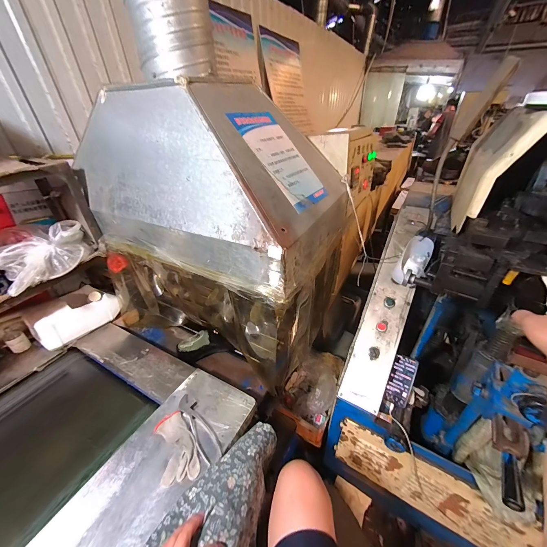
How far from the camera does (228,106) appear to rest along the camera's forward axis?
62.4 cm

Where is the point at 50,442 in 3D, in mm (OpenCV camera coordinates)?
(-576, 436, 644)

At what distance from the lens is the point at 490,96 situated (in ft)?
1.97

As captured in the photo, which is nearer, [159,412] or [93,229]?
[159,412]

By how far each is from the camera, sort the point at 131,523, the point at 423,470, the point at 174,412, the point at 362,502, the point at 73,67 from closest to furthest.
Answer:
the point at 131,523, the point at 174,412, the point at 423,470, the point at 73,67, the point at 362,502

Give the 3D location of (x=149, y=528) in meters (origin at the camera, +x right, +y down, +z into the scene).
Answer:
(-0.240, 0.493, 0.481)

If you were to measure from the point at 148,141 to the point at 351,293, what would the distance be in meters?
1.48

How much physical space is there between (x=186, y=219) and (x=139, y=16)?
477 millimetres

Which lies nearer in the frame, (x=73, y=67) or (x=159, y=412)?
(x=159, y=412)

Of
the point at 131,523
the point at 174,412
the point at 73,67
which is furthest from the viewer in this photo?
the point at 73,67

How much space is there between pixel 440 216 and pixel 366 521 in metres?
1.30

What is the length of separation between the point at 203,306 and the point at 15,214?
0.71 metres

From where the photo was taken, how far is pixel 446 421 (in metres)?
0.77

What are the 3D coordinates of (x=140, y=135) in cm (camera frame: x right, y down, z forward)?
(-35.2, -36.6, 65.8)

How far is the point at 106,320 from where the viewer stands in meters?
0.97

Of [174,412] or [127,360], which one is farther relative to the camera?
[127,360]

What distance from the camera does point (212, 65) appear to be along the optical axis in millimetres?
673

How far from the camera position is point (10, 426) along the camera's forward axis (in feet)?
2.23

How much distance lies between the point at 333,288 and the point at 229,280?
558 mm

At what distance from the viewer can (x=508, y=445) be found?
450 millimetres

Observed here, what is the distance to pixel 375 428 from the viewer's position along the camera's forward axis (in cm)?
78.6

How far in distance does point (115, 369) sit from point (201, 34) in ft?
3.22

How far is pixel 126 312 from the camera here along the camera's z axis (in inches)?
40.64
